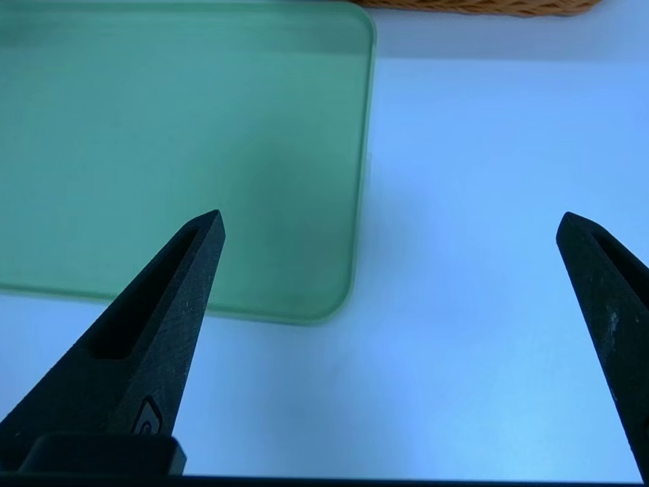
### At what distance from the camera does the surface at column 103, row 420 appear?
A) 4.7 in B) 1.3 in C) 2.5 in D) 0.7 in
C)

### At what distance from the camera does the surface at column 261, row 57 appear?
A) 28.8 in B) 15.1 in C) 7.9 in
B)

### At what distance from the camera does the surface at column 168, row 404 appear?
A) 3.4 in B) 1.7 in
A)

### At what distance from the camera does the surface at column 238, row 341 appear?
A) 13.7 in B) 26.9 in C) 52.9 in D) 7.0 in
A)

